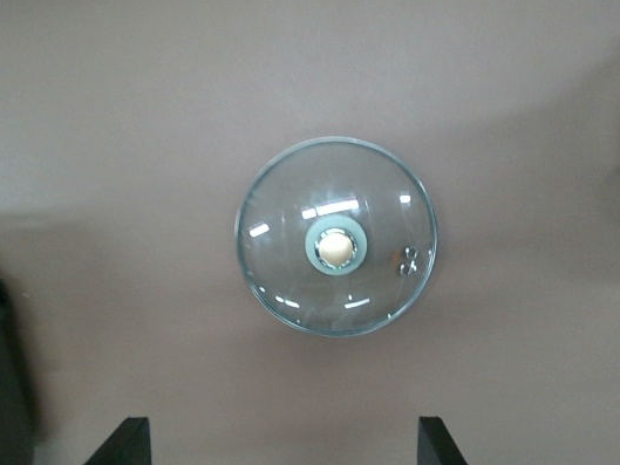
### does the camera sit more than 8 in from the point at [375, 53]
yes

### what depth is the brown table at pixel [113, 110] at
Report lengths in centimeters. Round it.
53 cm

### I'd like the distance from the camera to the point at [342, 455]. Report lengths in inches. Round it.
23 in

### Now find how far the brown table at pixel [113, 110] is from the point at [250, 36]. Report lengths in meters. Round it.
0.18 m

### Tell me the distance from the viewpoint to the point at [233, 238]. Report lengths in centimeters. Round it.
55 cm

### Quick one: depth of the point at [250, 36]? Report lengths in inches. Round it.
20 in

